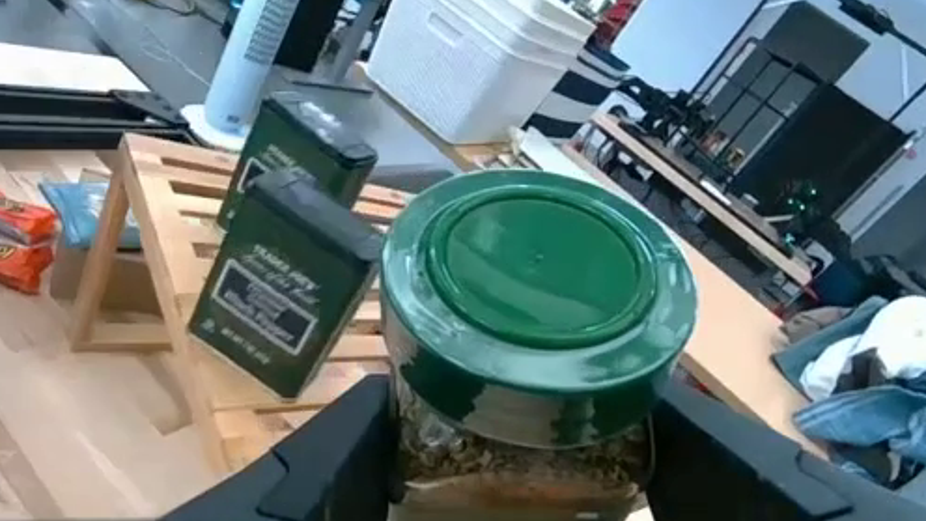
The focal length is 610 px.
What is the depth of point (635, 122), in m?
3.209
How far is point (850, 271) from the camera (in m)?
2.817
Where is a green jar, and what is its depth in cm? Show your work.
Location: (540, 294)
Endpoints: (397, 402), (654, 394)
Size in the image = √((654 − 397)² + (402 − 394)²) = 257 px
Real size ≈ 3.7 cm
Depth = focal length × real size / size in the image = 610 × 3.7 / 257 = 8.8 cm
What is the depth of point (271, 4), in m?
2.089
